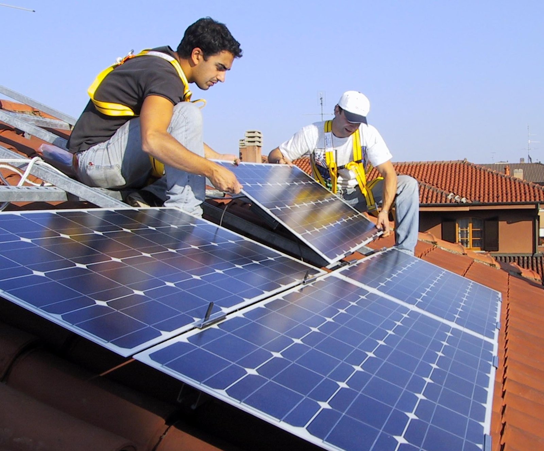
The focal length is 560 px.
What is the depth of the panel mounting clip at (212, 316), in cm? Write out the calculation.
Edge pixels: (213, 302), (195, 327)
Real span ≈ 12.3 cm
Span in pixels = √((213 - 195)² + (327 - 302)²) = 31 px
Distance = focal length × real span / span in pixels = 560 × 12.3 / 31 = 222.2 cm
